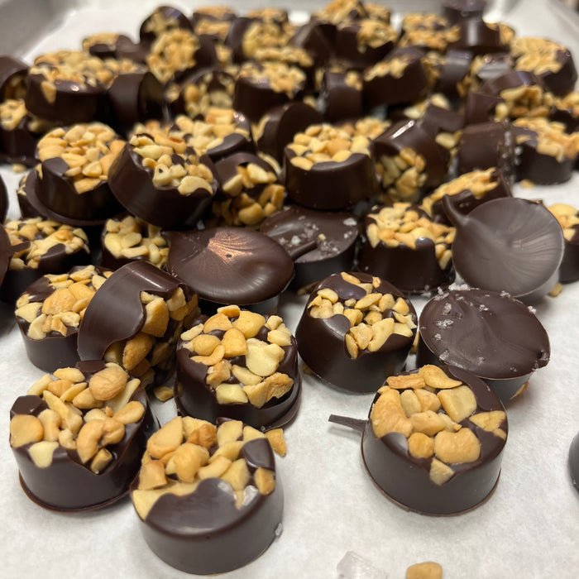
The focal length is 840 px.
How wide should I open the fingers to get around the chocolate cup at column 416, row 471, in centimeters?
2.9cm
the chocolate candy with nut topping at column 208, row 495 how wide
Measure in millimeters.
30mm
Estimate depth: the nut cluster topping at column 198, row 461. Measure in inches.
6.6in
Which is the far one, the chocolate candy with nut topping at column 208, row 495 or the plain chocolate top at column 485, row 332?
the plain chocolate top
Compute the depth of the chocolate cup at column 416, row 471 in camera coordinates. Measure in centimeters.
17.1cm
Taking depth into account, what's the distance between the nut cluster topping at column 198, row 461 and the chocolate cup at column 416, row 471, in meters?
0.044m
